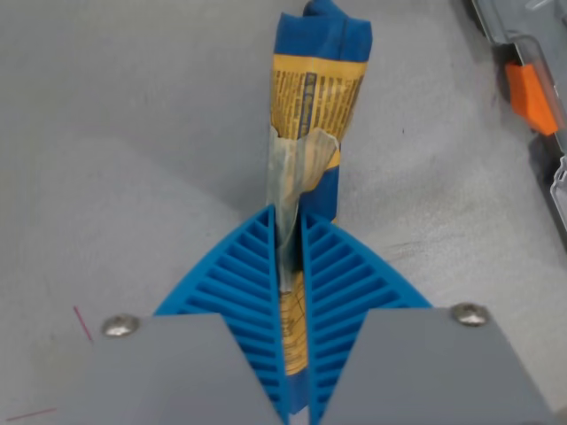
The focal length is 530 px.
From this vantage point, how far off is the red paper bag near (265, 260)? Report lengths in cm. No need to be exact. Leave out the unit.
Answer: Not visible
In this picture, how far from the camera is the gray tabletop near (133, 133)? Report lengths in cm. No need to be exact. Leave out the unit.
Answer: 20
